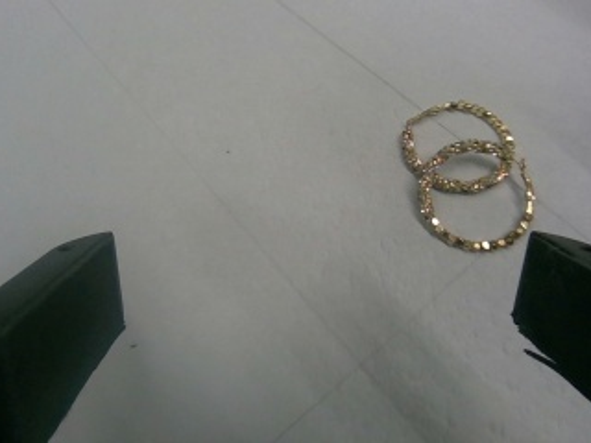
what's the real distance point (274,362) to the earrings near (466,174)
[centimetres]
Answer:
10.3
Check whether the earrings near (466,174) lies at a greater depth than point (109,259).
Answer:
Yes
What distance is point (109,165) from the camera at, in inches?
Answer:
6.9
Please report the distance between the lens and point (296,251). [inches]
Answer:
6.0
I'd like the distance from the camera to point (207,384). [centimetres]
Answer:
13.7
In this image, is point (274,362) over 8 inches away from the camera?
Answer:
No
